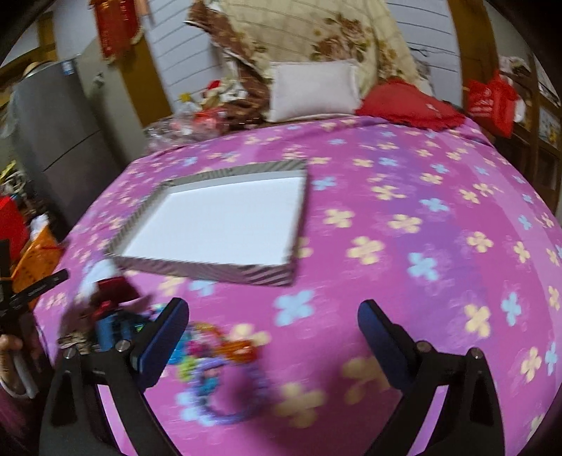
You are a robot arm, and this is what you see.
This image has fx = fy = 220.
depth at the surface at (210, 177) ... 41 centimeters
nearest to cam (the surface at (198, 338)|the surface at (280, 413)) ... the surface at (280, 413)
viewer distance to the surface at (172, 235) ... 33 centimeters
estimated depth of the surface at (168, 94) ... 104 centimeters
